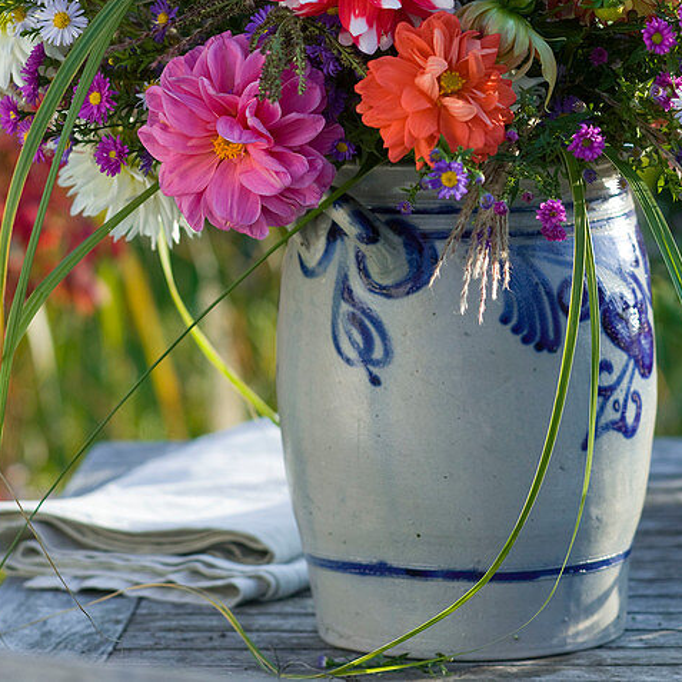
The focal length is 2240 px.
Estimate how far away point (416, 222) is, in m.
1.269
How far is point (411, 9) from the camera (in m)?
1.177
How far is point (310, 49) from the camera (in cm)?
121.4
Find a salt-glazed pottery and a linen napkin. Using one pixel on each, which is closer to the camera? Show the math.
Salt-glazed pottery: at (462, 429), depth ~ 126.4 cm
Linen napkin: at (167, 526), depth ~ 151.8 cm
Depths: 126.4 < 151.8
Answer: salt-glazed pottery
